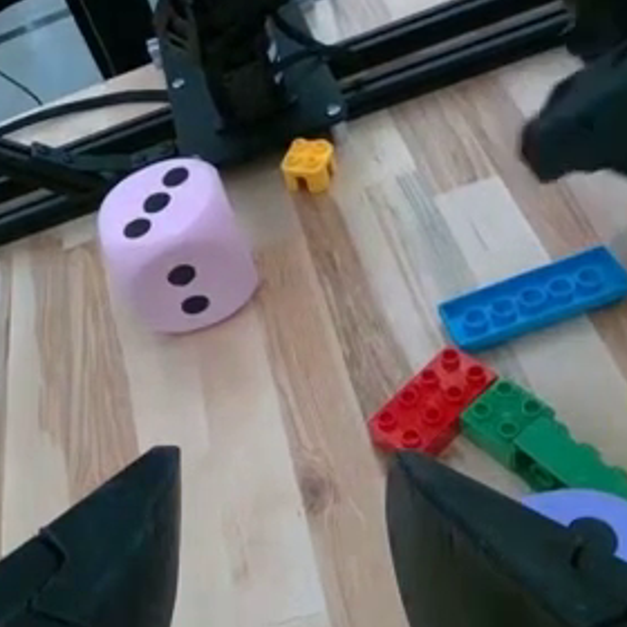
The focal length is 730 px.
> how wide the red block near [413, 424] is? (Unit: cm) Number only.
3.3
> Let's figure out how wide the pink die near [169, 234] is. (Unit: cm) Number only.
8.0
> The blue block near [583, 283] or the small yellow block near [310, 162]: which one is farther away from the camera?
small yellow block
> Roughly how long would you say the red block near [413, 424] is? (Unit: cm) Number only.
6.3
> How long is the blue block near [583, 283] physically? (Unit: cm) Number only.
9.7
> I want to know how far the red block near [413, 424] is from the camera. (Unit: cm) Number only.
36.8
